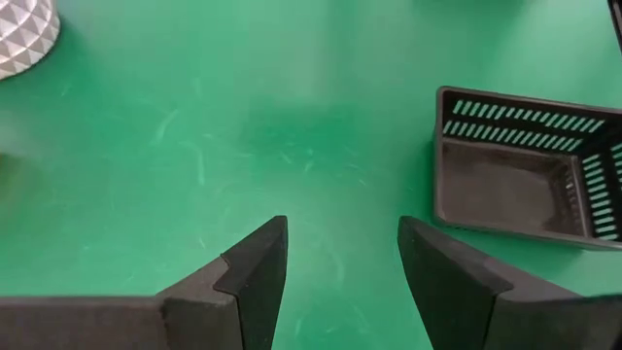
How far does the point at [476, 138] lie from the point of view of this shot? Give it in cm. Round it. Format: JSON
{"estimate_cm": 29}
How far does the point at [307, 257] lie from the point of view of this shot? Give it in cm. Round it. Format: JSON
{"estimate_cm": 25}
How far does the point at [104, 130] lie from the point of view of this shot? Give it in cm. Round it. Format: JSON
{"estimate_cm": 29}
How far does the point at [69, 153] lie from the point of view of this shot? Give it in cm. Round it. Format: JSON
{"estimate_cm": 28}
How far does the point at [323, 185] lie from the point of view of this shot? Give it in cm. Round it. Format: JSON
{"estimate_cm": 27}
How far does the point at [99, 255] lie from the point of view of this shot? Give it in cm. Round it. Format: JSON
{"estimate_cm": 24}
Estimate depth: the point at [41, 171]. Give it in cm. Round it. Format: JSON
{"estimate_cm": 27}
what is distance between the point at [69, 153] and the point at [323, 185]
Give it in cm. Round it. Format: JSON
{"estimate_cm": 23}
